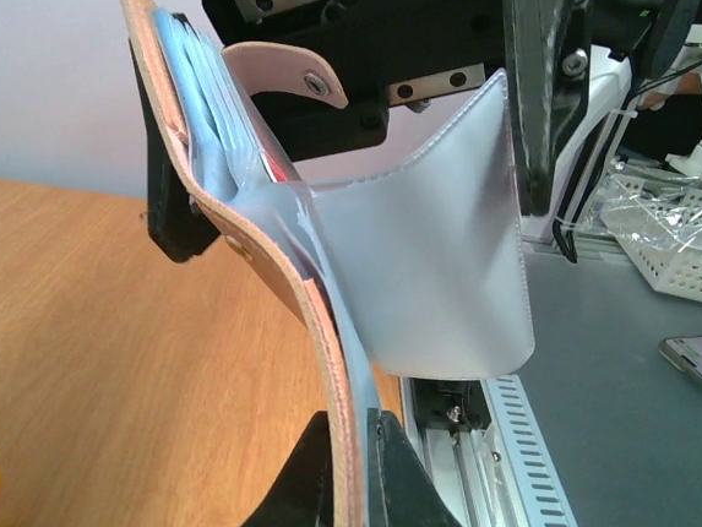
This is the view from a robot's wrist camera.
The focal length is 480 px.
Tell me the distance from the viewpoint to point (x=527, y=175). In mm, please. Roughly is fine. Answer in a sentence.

Measured from the camera, point (x=527, y=175) is 97 mm away.

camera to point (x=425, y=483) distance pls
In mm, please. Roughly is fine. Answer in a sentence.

The depth of point (x=425, y=483) is 66 mm.

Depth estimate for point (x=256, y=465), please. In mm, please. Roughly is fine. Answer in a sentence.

The depth of point (x=256, y=465) is 373 mm.

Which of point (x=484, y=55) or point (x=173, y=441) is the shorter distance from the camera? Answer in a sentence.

When point (x=484, y=55) and point (x=173, y=441) are compared by distance to the camera, the closer is point (x=484, y=55).

